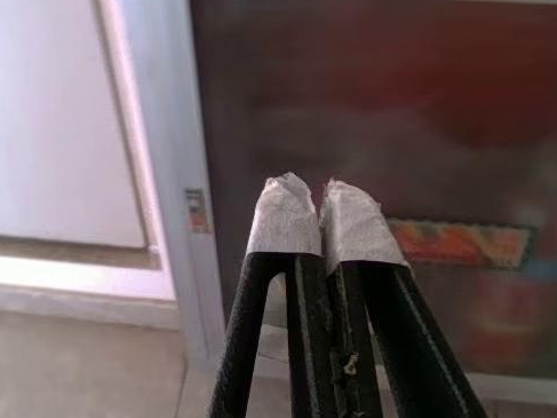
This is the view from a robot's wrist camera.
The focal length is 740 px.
[request] Now determine: pixel (151,384) or pixel (47,2), which is farther from the camera?
Options: pixel (47,2) | pixel (151,384)
[reply] pixel (151,384)
[request] Now determine: pixel (197,324) or pixel (127,25), which is farther from the camera?
Options: pixel (127,25) | pixel (197,324)
[reply] pixel (197,324)
[request] Now determine: pixel (46,69) or pixel (136,292), which is farther from the camera?
Options: pixel (136,292) | pixel (46,69)
[reply] pixel (136,292)
[request] For this image, is pixel (300,125) less than 200 centimeters away from the camera?
Options: No | Yes
[reply] Yes
[request] distance from pixel (136,292) to pixel (300,125)?
Options: 139.0 centimeters | 72.6 centimeters | 37.9 centimeters
[reply] 72.6 centimeters
